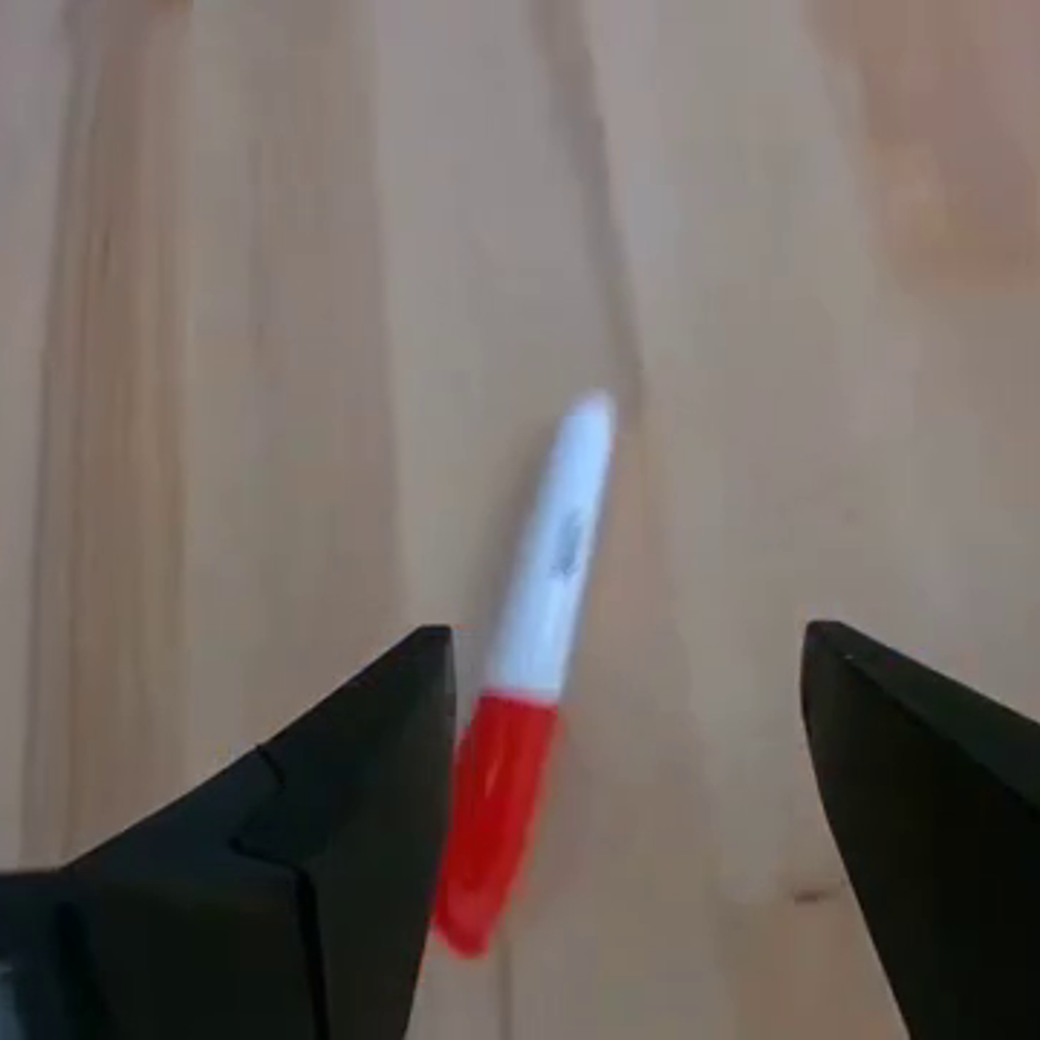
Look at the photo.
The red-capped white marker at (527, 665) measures 0.5 inches across.
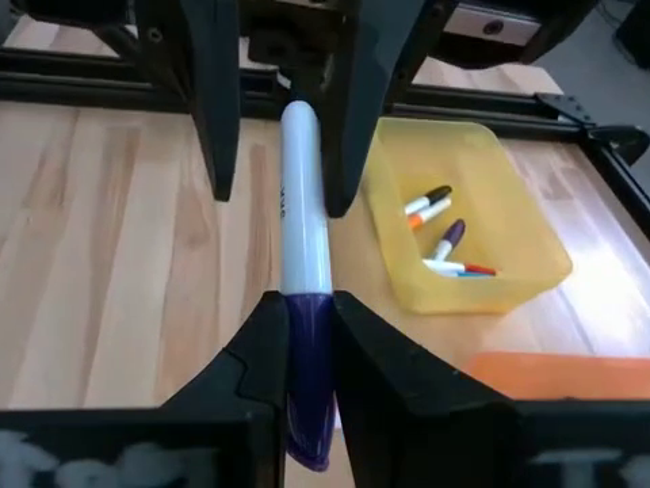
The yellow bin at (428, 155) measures 5.7 inches across.
